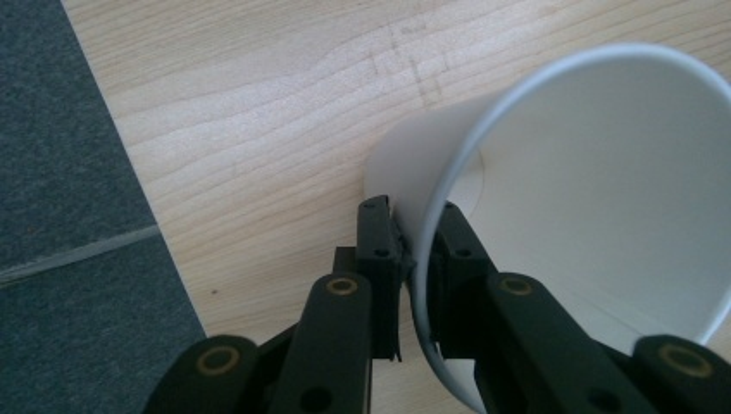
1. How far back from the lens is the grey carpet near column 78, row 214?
approx. 86.3 cm
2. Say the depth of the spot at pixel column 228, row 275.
approx. 19.3 cm
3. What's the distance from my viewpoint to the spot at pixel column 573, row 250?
approx. 16.4 cm
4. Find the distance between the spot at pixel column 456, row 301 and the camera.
approx. 8.0 cm
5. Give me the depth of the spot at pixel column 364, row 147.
approx. 19.1 cm
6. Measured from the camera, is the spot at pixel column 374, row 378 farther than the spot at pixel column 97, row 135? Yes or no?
no
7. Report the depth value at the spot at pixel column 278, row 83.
approx. 18.4 cm
